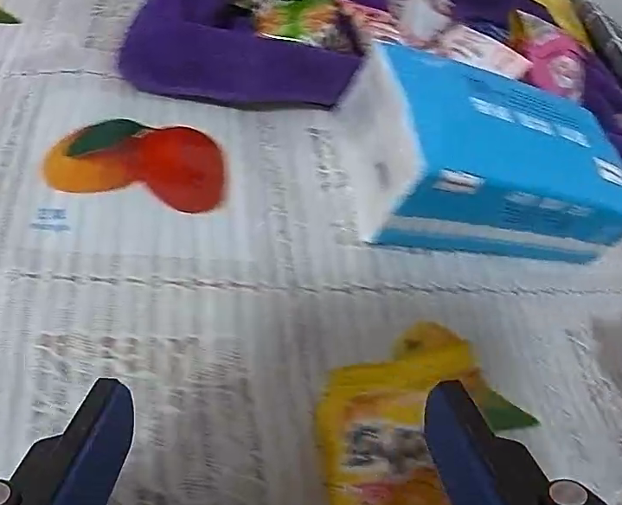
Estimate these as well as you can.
The z-distance from the camera to the point at (207,285) is 7.9 inches.
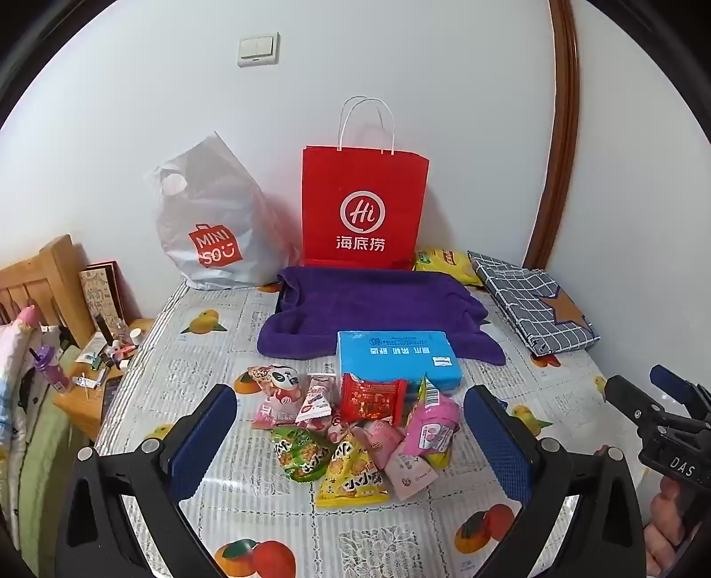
The z-distance from the camera to the point at (504,305) is 19.7 inches.
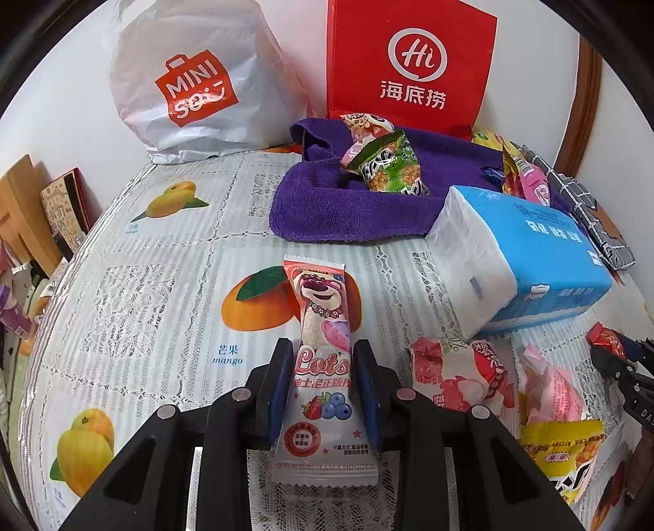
The z-distance from the camera to the point at (409,159) is 6.7 inches.
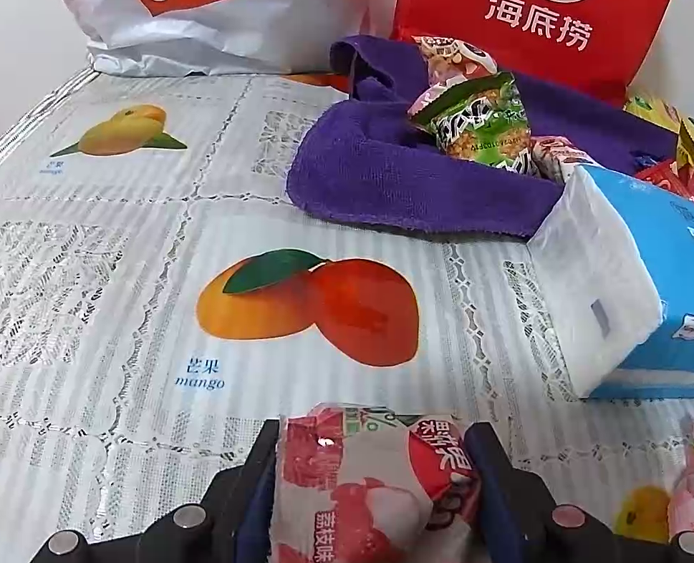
The z-distance from the camera to the point at (579,235) is 6.3 inches.
